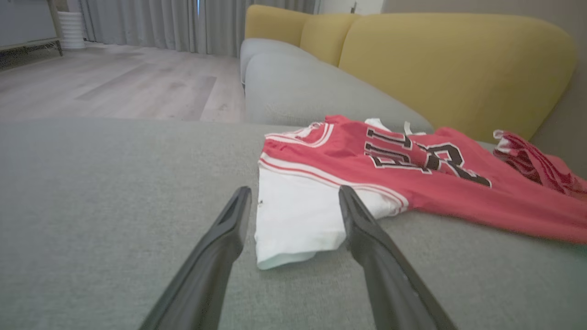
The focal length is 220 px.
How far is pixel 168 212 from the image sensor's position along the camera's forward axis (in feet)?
0.599

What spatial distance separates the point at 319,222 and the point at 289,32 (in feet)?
8.874

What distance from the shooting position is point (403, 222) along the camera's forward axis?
0.215 meters

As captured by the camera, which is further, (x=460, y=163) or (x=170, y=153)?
(x=460, y=163)

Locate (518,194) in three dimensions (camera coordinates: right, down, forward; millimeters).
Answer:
(278, 23, 268)

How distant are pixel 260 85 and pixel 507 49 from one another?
0.718m

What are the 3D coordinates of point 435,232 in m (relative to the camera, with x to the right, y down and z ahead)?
(0.135, 0.054, 0.212)

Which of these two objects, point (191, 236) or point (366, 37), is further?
point (366, 37)

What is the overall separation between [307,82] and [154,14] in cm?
314.8

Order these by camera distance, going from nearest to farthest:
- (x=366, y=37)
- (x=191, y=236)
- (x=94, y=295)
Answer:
(x=94, y=295), (x=191, y=236), (x=366, y=37)

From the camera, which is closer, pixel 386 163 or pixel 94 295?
pixel 94 295

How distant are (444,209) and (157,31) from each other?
3.752 metres

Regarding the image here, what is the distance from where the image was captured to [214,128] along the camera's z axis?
13.24 inches

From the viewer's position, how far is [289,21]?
7.627 feet

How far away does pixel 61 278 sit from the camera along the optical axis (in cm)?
12.9

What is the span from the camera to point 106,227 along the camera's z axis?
16.3 centimetres

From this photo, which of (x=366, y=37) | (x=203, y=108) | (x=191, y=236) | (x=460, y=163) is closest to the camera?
(x=191, y=236)

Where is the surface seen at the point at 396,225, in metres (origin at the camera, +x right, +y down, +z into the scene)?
(0.097, 0.047, 0.210)

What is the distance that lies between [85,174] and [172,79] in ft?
6.407

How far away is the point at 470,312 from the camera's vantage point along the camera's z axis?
15.7 cm

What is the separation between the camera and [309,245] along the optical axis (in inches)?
6.37

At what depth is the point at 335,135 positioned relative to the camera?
0.321 m

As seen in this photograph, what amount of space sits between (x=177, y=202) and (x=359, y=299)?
16.3 cm
